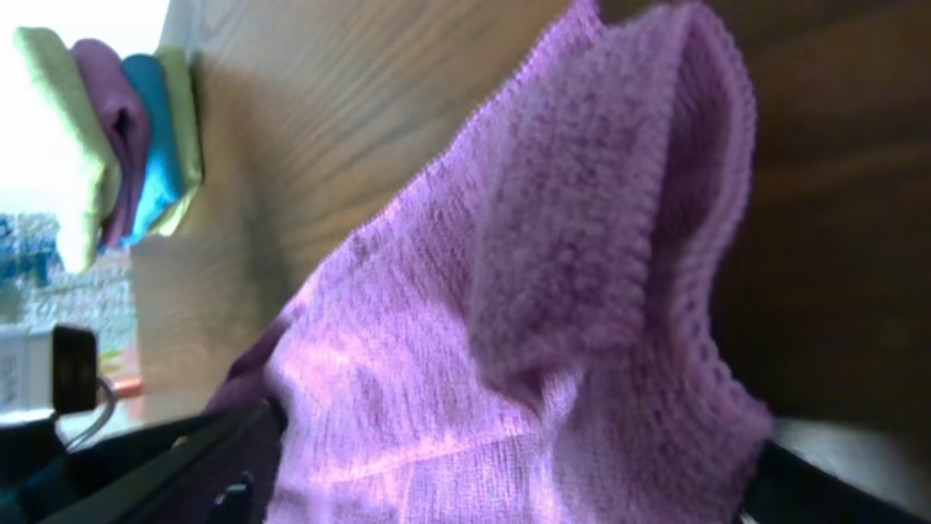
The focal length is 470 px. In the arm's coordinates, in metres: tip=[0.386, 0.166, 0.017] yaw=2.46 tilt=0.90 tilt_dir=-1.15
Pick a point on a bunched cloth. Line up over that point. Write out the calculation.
Bunched cloth: at (553, 291)
Spot straight below the gripper: (531, 406)
Offset right in the image ≈ 0.028 m
Offset up in the image ≈ 0.033 m
Image right, in the arm's axes = (cos(yaw), sin(yaw)) = (cos(2.46), sin(2.46)) = (-0.777, 0.630)
Image up, in the arm's axes = (-sin(yaw), cos(yaw)) = (-0.630, -0.777)
Move = offset right · image right + offset up · image up = 0.028 · (-0.777, 0.630) + 0.033 · (-0.630, -0.777) = (-0.043, -0.008) m
Target = tip + move = (0.386, 0.166) + (-0.043, -0.008) = (0.343, 0.158) m
Length of the move = √((-0.043)² + (-0.008)²) = 0.044 m
Lined up already (within 0.02 m)? 0.044 ≥ 0.02, so no
